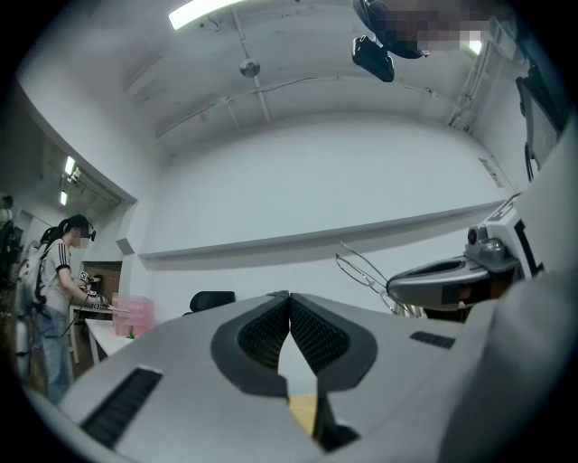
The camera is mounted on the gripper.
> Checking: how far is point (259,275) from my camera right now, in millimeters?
About 914 millimeters.
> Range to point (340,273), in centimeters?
The depth is 83.4 centimeters.
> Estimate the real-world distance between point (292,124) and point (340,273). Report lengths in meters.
I'd say 1.646 meters.
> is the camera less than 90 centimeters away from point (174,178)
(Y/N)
N
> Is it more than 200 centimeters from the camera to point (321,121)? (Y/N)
N
